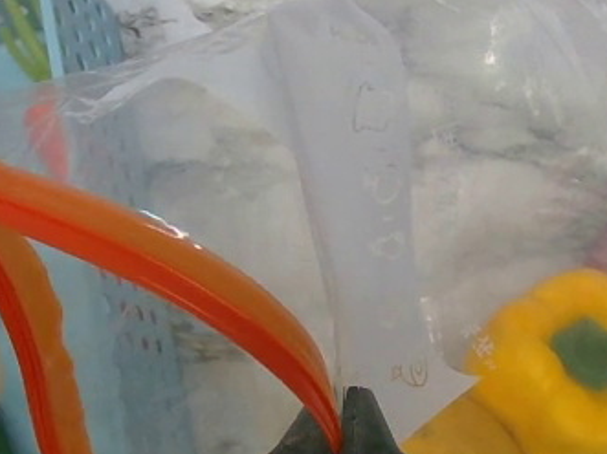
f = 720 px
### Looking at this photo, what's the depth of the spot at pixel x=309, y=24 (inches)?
about 15.0 in

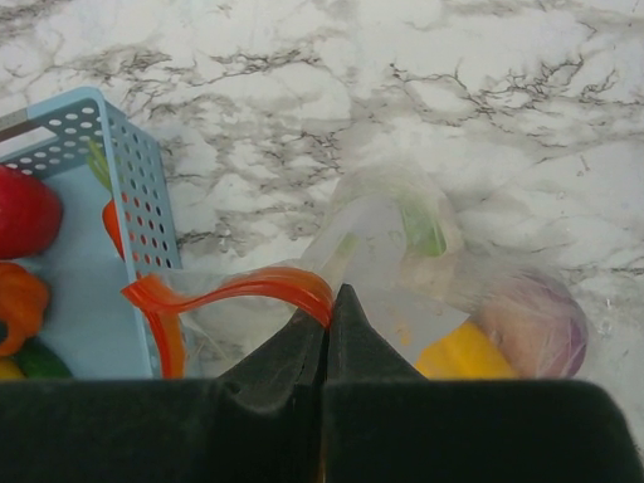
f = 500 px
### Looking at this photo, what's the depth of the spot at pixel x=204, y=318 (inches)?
about 16.4 in

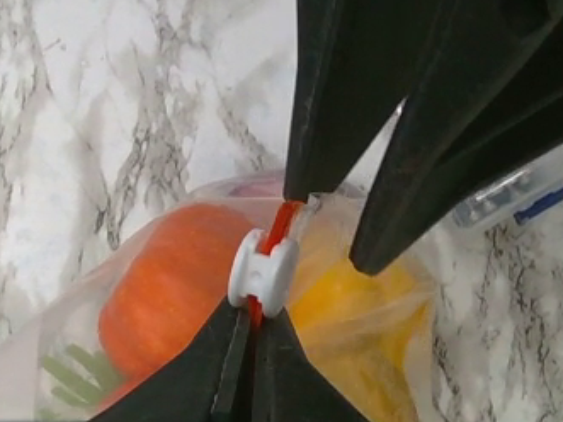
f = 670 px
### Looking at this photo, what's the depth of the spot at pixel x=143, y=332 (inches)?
about 10.0 in

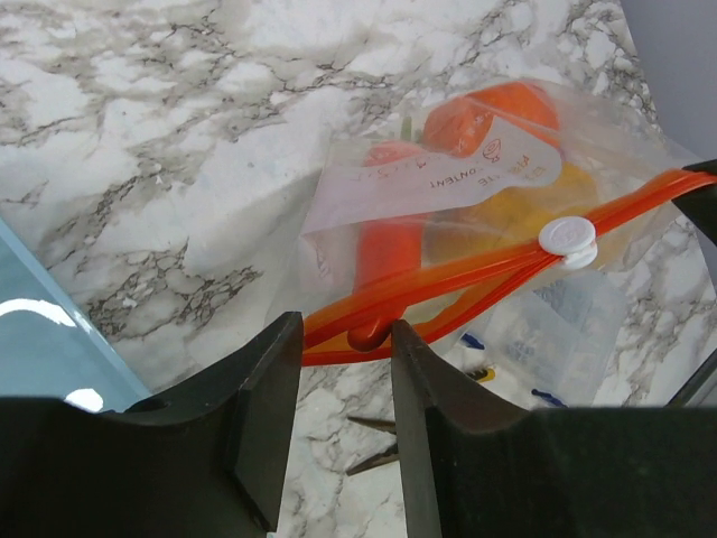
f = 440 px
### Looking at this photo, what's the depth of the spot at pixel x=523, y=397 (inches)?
about 17.4 in

